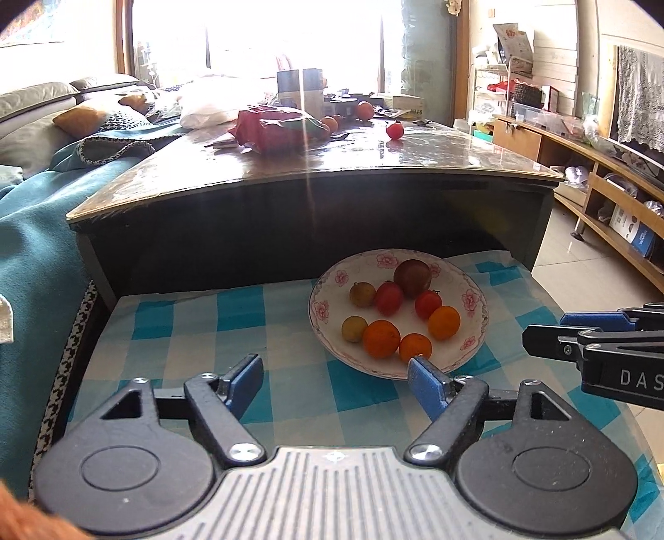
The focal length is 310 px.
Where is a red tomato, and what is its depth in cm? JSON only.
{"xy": [430, 300], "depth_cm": 29.4}
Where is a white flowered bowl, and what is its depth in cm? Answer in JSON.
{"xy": [330, 306], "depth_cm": 31.4}
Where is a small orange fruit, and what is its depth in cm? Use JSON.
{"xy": [443, 323], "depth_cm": 27.3}
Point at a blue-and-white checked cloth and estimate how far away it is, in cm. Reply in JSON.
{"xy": [162, 338], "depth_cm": 29.6}
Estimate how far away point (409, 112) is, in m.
0.681
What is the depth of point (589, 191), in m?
0.869
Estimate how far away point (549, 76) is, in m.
1.141
